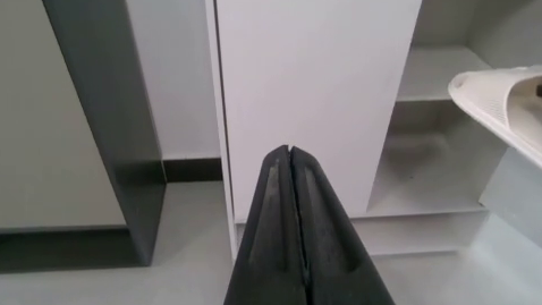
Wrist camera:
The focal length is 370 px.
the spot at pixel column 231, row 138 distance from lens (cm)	54.1
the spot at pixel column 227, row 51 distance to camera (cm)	45.9
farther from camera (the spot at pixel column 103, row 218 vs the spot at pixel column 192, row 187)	spot at pixel column 192, row 187
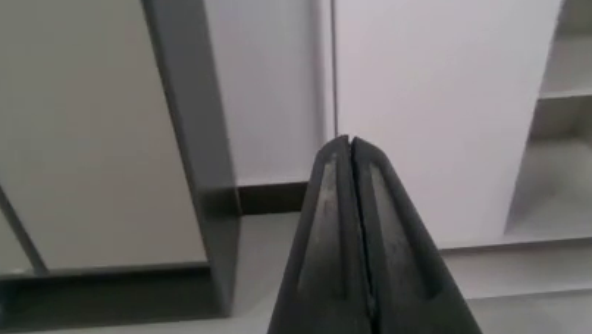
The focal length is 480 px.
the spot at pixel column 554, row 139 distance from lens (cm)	85.4
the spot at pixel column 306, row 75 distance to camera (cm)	82.0
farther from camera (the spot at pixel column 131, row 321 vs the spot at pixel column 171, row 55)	spot at pixel column 131, row 321
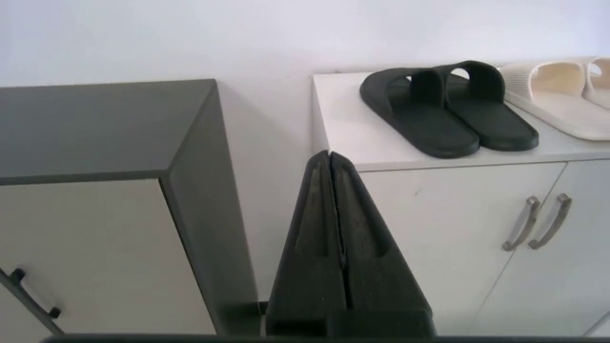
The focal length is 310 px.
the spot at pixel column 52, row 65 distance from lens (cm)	49.3
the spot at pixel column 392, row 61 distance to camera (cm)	53.2
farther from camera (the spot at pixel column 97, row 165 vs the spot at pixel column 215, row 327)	spot at pixel column 215, row 327
